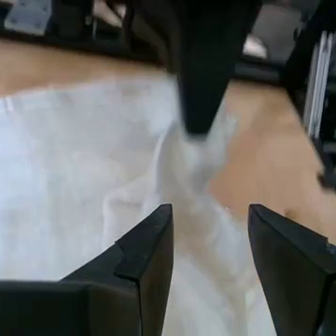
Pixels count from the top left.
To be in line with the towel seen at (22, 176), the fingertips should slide 16.4 cm to the left.
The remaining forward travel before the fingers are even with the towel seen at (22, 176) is 17.0 cm.
